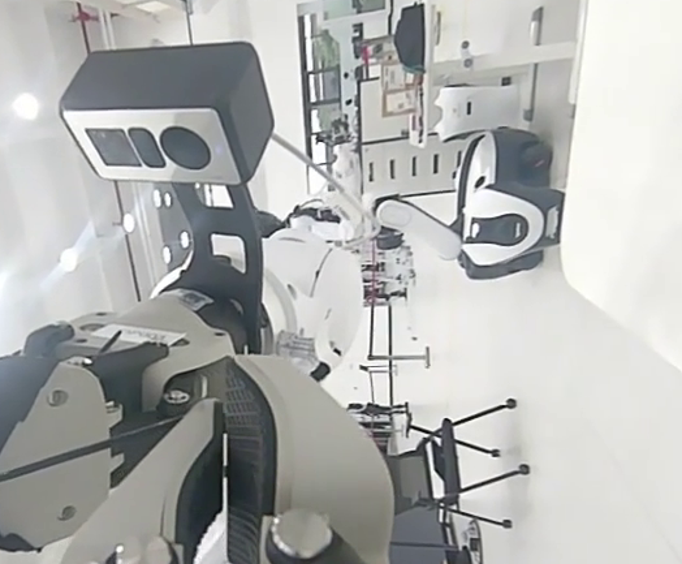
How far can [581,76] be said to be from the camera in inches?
23.29

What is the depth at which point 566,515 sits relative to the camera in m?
2.630

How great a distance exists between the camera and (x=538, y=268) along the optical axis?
3.146 metres

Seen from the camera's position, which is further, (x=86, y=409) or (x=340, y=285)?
(x=340, y=285)

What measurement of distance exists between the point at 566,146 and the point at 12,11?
4.560 meters

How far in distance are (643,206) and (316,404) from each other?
42.1 cm

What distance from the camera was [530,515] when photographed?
10.198ft

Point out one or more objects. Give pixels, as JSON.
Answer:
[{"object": "zip tie", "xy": [81, 453]}]

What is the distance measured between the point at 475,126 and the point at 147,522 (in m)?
3.534

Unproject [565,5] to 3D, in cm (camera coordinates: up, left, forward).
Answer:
(106.9, -85.5, 288.8)

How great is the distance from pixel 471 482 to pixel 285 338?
3.903 meters

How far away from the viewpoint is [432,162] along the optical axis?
3.659 metres

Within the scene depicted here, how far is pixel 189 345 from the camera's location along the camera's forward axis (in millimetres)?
219

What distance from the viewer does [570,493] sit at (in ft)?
8.510

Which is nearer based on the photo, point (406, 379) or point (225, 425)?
point (225, 425)

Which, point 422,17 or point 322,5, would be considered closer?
point 422,17

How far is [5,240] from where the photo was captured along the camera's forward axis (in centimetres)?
455.4

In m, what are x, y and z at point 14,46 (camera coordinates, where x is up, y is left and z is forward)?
(1.968, 2.780, 4.900)
